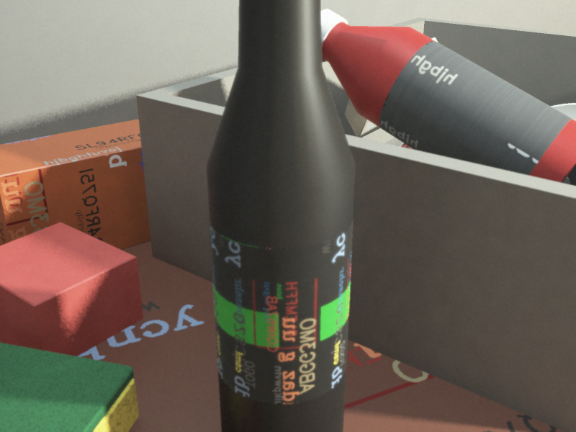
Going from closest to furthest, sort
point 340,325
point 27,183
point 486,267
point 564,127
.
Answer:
point 340,325 → point 486,267 → point 564,127 → point 27,183

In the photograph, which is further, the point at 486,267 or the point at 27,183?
the point at 27,183

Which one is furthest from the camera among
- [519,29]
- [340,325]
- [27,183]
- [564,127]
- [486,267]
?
[519,29]

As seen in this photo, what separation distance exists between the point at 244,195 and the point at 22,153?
0.27 metres

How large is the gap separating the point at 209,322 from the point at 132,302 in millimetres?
49

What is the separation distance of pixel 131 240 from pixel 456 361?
0.848 ft

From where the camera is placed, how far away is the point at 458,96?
1.189 ft

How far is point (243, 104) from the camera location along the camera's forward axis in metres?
0.24

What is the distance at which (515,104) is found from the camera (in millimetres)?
357

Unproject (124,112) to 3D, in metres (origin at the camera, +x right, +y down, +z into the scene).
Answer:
(-0.201, -0.127, 0.812)

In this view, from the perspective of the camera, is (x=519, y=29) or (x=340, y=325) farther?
(x=519, y=29)

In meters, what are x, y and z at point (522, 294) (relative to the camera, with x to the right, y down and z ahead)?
(0.110, 0.037, 0.312)

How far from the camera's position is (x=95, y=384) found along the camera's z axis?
12.12 inches

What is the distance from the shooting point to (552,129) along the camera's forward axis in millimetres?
349

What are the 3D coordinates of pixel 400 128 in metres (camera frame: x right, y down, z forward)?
(0.065, -0.051, 0.385)

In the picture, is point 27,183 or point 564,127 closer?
point 564,127

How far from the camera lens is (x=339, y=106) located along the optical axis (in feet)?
2.00

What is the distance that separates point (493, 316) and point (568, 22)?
917 mm

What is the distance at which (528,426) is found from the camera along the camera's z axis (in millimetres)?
326

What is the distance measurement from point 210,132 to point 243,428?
182mm

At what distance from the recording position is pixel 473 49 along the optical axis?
2.235ft

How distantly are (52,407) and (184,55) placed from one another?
23.49 inches

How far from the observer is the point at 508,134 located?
1.155 feet
